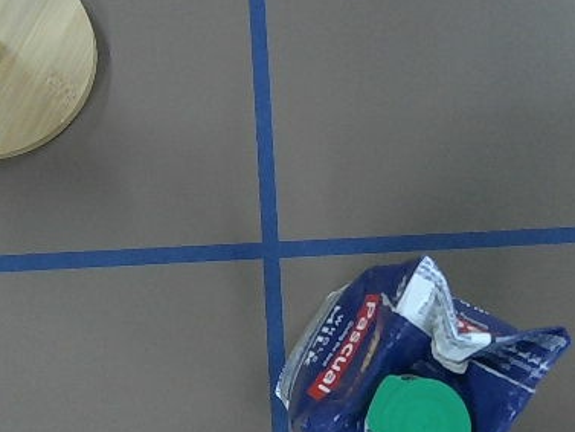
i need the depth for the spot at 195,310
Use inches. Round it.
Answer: 17 inches
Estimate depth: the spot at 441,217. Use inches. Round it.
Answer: 17 inches
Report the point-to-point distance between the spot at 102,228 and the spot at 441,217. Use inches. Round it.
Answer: 8 inches
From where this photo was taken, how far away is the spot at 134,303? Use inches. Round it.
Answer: 16 inches
